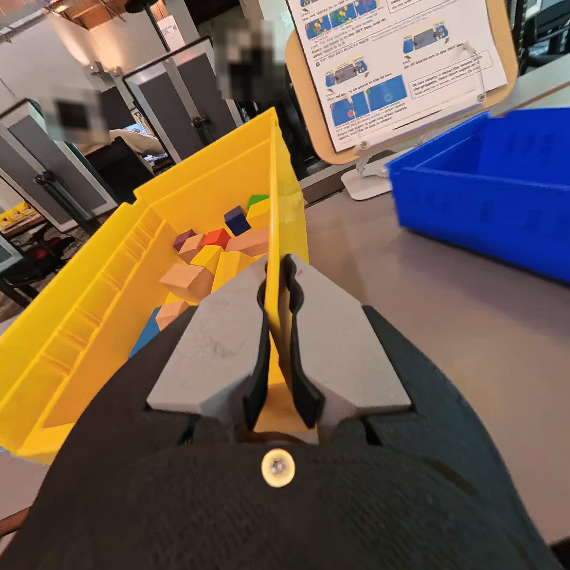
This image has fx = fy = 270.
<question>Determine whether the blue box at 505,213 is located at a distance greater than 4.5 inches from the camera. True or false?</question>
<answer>true</answer>
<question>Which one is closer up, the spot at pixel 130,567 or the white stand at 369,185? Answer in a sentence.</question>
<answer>In this photo, of the spot at pixel 130,567 and the white stand at 369,185, the one closer to the camera is the spot at pixel 130,567.</answer>
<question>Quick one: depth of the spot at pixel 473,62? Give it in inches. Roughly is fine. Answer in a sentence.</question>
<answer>Along the camera's viewing axis, the spot at pixel 473,62 is 17 inches out.</answer>
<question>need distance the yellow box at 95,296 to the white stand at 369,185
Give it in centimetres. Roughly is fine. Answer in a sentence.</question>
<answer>In the real scene, the yellow box at 95,296 and the white stand at 369,185 are separated by 55 centimetres, point to point.</answer>
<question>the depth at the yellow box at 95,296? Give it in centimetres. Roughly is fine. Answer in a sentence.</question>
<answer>Along the camera's viewing axis, the yellow box at 95,296 is 24 centimetres out.</answer>
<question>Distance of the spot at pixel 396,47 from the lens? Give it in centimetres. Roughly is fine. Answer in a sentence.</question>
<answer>Seen from the camera, the spot at pixel 396,47 lies at a depth of 44 centimetres.</answer>
